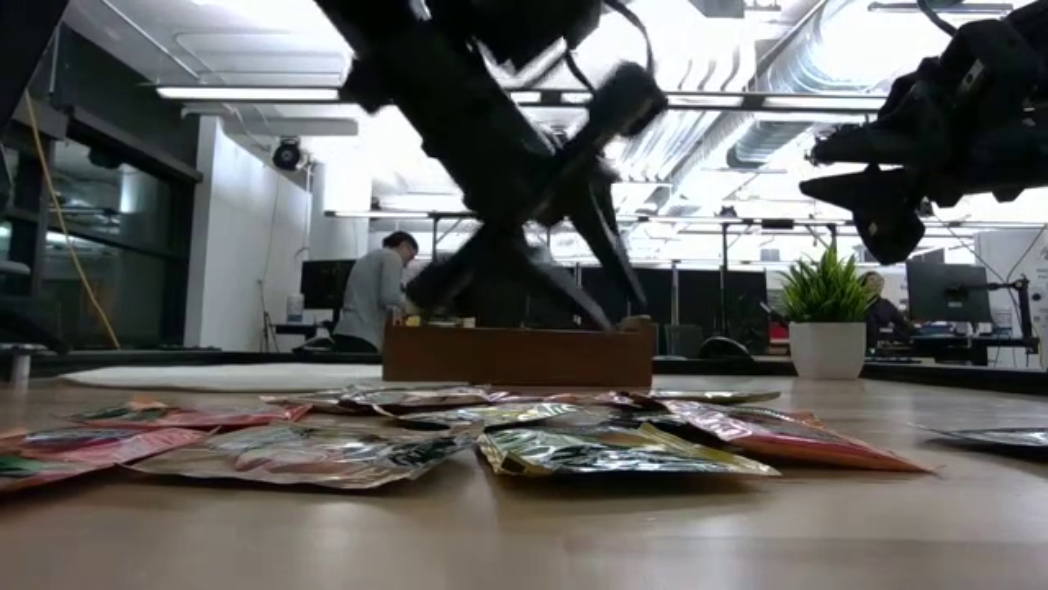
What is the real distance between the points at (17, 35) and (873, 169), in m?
0.644
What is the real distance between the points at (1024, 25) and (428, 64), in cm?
43.6
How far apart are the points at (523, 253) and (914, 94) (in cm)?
31.0
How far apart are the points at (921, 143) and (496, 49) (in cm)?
29.1
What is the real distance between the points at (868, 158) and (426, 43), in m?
0.311
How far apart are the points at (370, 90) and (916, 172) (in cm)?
40.0
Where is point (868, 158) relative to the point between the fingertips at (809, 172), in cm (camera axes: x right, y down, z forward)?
2.4, -0.3, -3.2
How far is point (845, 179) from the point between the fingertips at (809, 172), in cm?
4.1
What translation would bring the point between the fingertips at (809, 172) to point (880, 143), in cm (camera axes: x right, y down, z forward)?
3.1, -1.3, -3.4
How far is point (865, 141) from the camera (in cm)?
38.0
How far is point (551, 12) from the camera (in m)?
0.305
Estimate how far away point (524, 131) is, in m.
0.292
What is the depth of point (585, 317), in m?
0.292
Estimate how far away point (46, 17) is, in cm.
38.3
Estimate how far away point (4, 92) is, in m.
0.379
